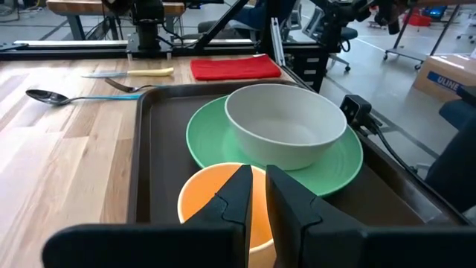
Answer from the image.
For a straight-on approach to the brown tray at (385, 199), shift the end effector 18cm right and 13cm down.
Looking through the camera, the white bowl at (288, 122) is about 43cm away.
The lateral offset of the white bowl at (288, 122) from the gripper fingertips is 7cm right.
From where the picture was taken, the brown tray is about 32cm away.
